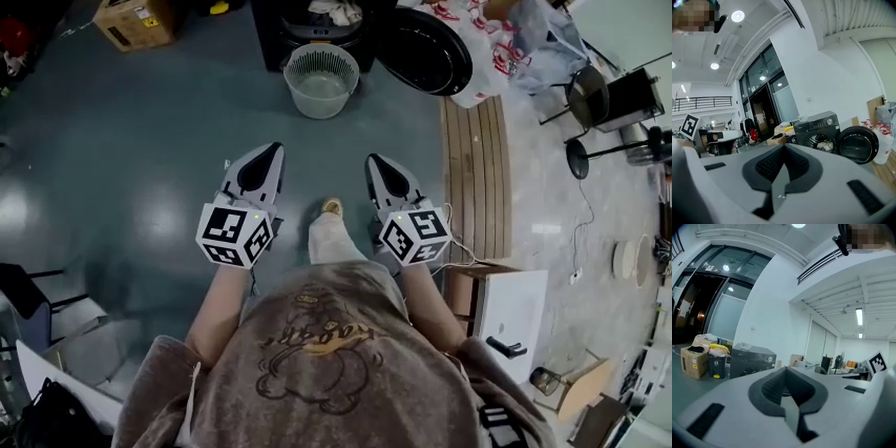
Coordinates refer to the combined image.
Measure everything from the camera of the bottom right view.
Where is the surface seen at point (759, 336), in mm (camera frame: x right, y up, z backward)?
(-624, -6, -1611)

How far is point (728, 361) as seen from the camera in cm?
162.0

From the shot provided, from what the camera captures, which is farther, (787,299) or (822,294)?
(787,299)

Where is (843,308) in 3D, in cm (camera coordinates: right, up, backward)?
(205.4, 95.7, -169.7)

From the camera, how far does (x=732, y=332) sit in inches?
61.56

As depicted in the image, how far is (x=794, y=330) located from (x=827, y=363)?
6.930 ft

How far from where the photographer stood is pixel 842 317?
87.23 inches

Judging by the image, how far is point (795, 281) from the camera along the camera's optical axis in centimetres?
211.7

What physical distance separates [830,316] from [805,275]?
1.99 meters

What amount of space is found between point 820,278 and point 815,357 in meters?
3.15

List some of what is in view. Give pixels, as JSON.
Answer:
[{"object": "yellow bag", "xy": [719, 350]}]

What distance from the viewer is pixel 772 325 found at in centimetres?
176.5

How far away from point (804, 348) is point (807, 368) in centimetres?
82.5

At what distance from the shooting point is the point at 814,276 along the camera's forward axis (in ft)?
3.80

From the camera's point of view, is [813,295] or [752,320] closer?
[752,320]

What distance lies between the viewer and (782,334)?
1913 mm

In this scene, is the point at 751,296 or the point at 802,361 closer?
the point at 751,296

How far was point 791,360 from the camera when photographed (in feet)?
6.86
